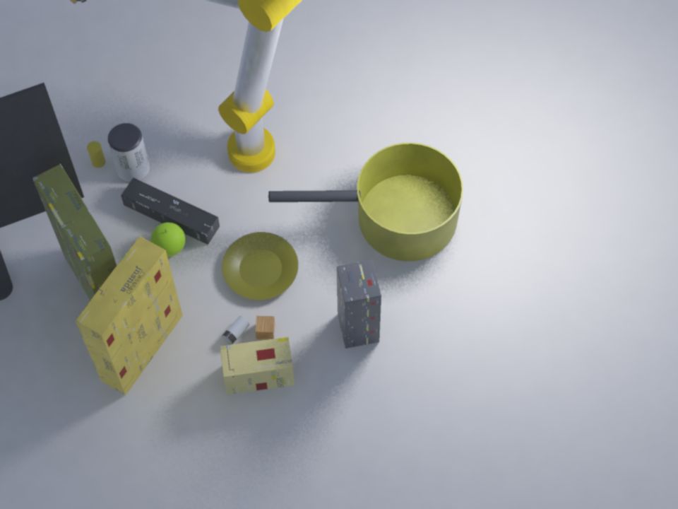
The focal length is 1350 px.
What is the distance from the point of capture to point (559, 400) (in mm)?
2450

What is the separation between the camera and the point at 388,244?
254.3 cm

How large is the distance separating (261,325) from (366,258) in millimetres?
253

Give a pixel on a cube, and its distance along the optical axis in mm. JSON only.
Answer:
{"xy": [265, 327], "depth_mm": 2486}

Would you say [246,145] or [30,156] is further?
[246,145]

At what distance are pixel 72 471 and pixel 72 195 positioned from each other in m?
0.494

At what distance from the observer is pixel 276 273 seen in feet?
8.433

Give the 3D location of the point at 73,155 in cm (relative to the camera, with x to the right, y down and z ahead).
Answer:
(-53.4, -19.9, 270.3)

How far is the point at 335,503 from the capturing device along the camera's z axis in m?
2.364

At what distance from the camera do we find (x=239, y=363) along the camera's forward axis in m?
2.399

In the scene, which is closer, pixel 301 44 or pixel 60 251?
pixel 60 251

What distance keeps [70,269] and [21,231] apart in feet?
0.436

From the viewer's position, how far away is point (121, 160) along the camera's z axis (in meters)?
2.595

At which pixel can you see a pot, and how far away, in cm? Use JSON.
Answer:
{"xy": [400, 200], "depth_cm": 264.3}

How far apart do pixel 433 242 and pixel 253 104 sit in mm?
426

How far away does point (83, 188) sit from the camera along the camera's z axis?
2.667 m

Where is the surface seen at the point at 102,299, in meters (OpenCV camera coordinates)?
(-0.396, 0.075, 2.259)

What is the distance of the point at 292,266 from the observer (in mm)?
2568

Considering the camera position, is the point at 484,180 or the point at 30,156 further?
the point at 484,180
